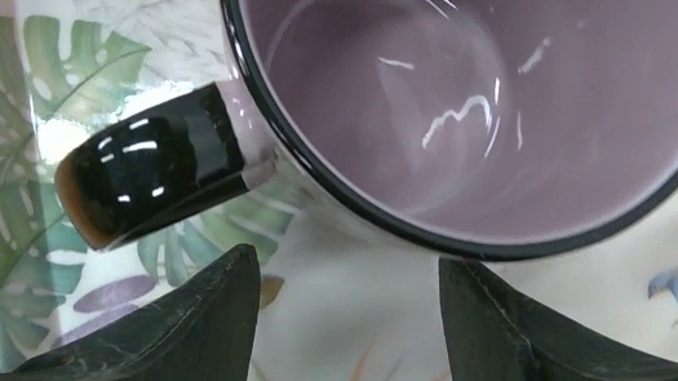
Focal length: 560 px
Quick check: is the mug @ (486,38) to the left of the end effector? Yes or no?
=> No.
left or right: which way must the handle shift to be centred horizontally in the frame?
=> right
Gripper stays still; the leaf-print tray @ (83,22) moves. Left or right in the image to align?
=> right
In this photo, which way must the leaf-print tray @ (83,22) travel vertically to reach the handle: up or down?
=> down
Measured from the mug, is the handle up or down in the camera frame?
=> down
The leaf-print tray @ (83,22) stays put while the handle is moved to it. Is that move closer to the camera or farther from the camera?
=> farther
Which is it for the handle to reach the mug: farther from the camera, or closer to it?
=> farther
